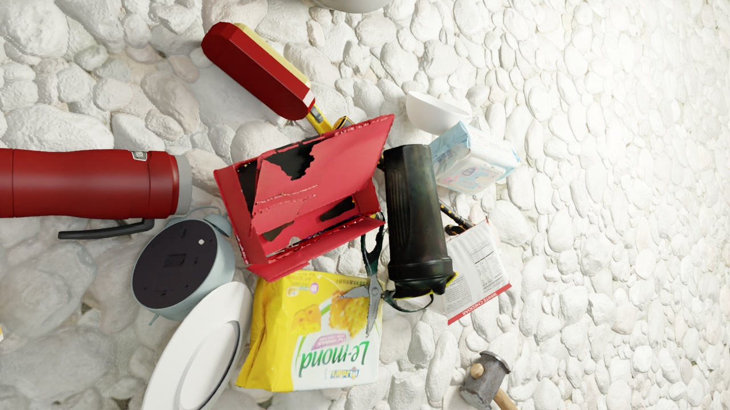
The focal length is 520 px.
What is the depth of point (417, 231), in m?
0.723
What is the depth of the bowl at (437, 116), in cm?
90.9
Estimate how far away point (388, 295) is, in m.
0.796
